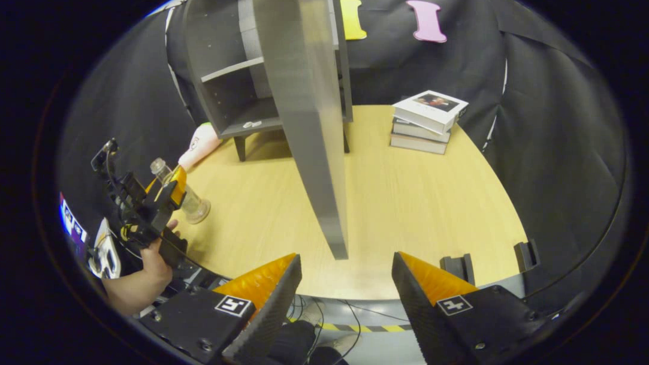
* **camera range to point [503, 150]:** 28 in
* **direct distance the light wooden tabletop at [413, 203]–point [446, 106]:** 14 in
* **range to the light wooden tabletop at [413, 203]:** 15 in
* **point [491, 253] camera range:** 10 in
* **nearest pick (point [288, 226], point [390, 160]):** point [288, 226]
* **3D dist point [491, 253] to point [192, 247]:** 26 in
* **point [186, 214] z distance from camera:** 17 in
